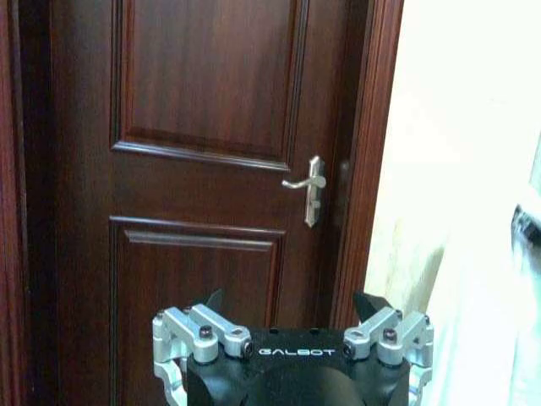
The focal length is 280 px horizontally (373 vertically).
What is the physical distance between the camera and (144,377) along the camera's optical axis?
2.298 ft

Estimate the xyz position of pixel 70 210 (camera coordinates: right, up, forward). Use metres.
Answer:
(-0.456, -0.007, 0.609)

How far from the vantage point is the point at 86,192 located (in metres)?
0.61

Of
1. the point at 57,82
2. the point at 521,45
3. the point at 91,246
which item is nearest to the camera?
the point at 57,82

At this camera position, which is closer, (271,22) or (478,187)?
(271,22)

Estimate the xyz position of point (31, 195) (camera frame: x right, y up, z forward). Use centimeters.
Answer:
(-46.6, 1.5, 52.3)

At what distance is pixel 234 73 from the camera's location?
0.65 meters

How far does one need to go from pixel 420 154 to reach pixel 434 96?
4.28 inches

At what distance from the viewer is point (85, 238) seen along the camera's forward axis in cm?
62.4

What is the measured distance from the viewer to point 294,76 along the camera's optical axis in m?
0.68

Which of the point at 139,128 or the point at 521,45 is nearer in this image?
the point at 139,128

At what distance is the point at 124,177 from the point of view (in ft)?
2.06

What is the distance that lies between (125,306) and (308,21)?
2.237ft

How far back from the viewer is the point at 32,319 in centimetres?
54.9

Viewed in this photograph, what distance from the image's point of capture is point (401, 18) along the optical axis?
0.61m

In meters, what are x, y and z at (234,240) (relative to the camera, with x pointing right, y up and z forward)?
(-0.105, -0.065, 0.702)

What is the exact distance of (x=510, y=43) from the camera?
0.69 m

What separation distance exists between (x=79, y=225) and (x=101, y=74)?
0.838 ft

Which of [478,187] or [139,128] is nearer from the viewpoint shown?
[139,128]

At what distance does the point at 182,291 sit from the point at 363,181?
0.48m

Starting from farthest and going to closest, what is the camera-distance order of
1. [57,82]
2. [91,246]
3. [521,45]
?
[521,45]
[91,246]
[57,82]

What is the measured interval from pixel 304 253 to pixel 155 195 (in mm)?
391

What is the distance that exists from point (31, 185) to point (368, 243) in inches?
27.72
